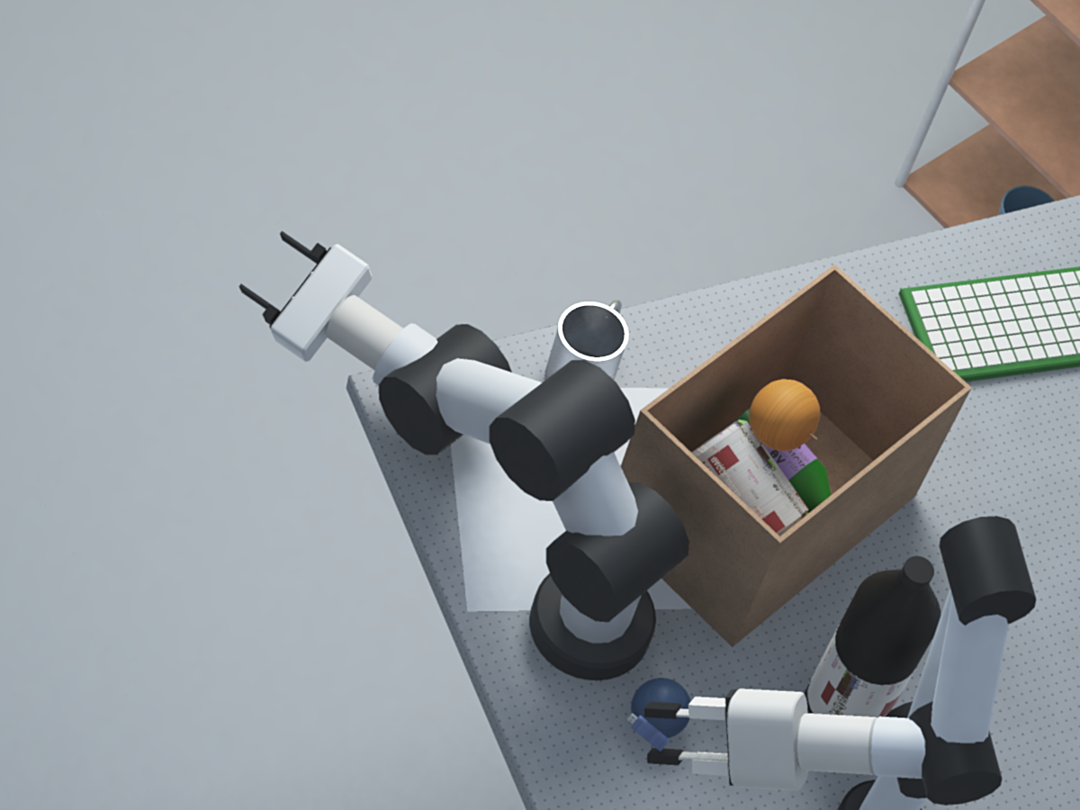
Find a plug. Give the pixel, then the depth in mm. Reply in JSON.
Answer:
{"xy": [648, 732], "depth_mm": 2688}

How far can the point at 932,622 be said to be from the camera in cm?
284.4

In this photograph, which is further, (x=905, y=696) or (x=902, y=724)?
(x=905, y=696)

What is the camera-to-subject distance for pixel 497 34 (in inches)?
176.85

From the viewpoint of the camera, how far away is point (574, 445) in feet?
9.270

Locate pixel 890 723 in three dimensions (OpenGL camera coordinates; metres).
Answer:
(0.314, -0.285, -2.605)

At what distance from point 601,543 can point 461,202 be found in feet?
4.922

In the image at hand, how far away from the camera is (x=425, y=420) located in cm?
305.1

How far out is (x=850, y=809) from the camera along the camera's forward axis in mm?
2957

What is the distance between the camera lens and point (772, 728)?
261.9cm

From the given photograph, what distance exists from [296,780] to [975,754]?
4.553ft

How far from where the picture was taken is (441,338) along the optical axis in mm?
3093

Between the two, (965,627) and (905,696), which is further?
(905,696)

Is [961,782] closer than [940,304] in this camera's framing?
Yes

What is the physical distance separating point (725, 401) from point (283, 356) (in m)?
1.108

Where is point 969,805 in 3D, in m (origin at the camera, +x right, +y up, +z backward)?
(0.447, -0.416, -3.022)

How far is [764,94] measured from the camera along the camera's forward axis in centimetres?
451.5

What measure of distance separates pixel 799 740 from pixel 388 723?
1.277 meters

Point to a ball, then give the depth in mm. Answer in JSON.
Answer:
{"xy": [661, 694], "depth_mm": 2963}
